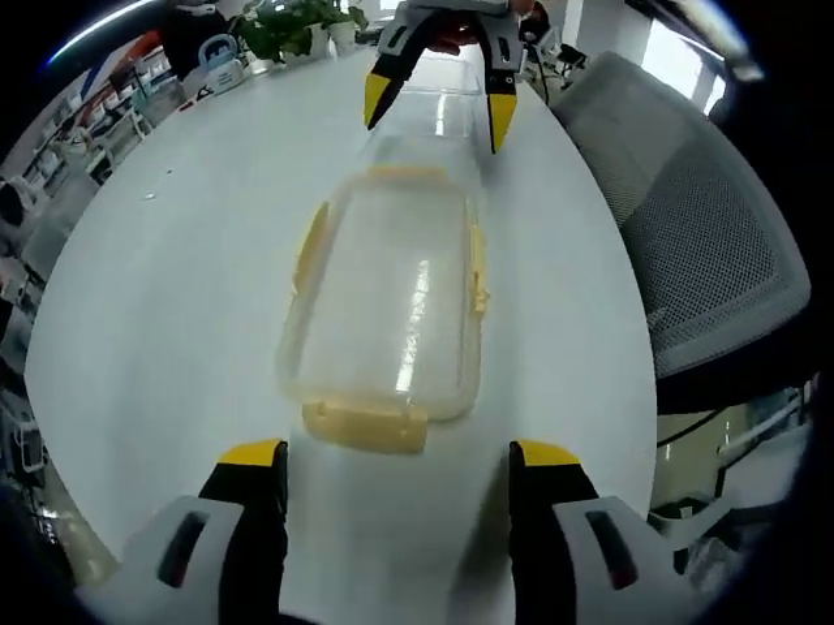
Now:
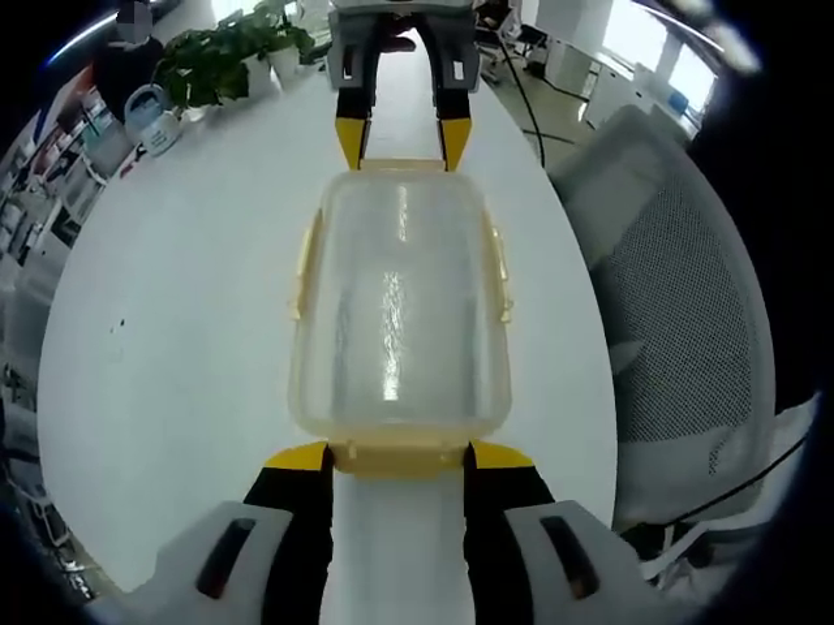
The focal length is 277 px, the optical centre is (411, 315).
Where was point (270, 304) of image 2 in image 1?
[314, 134]
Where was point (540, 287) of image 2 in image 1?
[535, 143]
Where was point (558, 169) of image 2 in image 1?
[557, 102]
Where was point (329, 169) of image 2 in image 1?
hidden
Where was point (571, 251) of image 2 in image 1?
[564, 138]
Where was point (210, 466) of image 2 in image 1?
[206, 237]
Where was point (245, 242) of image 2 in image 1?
[302, 114]
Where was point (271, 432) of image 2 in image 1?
[283, 196]
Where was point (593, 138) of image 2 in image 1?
[582, 76]
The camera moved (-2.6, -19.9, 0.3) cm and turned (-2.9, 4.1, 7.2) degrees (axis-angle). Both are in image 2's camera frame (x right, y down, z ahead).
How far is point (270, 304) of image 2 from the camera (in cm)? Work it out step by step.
Same point in image 1: (314, 134)
Lens distortion: too large to triangulate
Estimated depth ~ 23.8 cm
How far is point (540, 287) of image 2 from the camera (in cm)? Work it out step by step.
Same point in image 1: (535, 143)
Lens distortion: too large to triangulate
Estimated depth ~ 24.6 cm
